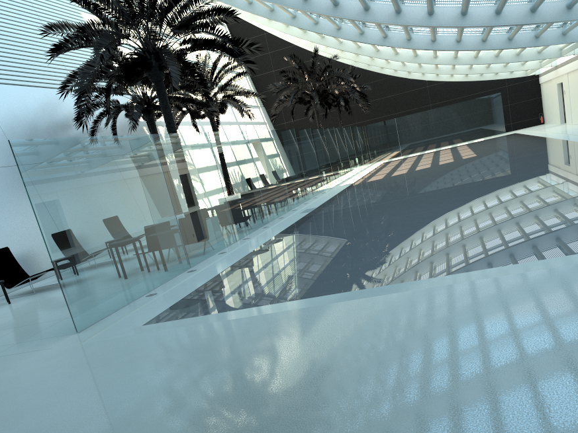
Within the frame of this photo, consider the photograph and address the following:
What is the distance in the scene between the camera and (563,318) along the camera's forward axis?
14.2ft

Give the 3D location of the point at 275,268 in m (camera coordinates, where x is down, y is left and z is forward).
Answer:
(0.87, 0.22, 9.71)

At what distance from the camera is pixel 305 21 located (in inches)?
998

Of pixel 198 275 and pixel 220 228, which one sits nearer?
pixel 198 275

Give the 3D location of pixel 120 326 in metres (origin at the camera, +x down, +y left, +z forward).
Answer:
(1.52, 2.35, 7.95)

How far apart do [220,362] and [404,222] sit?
23.1 ft

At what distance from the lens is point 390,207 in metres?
14.5

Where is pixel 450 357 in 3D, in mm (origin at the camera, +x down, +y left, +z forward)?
(1021, -1182, 4082)

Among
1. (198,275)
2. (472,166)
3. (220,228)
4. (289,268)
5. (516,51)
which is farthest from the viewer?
(516,51)

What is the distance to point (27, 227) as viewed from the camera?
16726 millimetres

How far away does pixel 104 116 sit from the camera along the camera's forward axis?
70.0 ft

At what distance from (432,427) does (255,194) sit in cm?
1374

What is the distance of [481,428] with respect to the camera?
3.00 metres

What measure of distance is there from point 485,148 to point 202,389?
1085 inches

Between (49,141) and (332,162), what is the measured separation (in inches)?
818

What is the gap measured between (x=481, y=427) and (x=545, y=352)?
1.07 metres

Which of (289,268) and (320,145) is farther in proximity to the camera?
(320,145)

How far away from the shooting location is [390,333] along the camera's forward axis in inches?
194

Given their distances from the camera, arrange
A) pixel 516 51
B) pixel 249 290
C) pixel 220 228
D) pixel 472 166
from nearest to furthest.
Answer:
pixel 249 290 → pixel 220 228 → pixel 472 166 → pixel 516 51

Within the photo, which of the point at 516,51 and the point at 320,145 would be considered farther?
the point at 516,51

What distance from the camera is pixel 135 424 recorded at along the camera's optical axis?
4194 millimetres

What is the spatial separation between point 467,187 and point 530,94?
96.7 ft

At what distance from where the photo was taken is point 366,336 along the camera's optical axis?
5013mm
